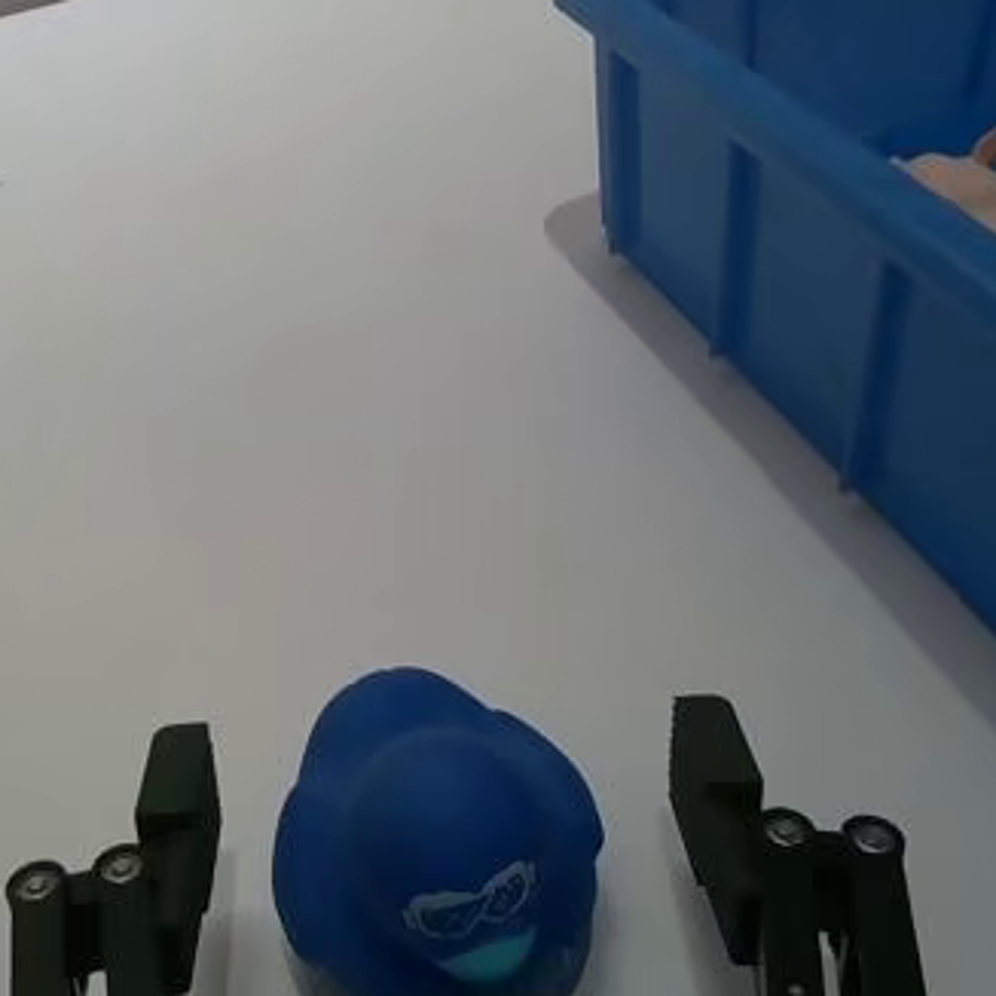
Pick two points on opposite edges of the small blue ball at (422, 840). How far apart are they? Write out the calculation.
Physical size ≈ 4.5 cm
Edges: (276, 840), (603, 840)
Size in pixels = 603 - 276 = 327 px
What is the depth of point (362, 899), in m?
0.144
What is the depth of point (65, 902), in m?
0.148
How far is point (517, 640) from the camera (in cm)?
21.2
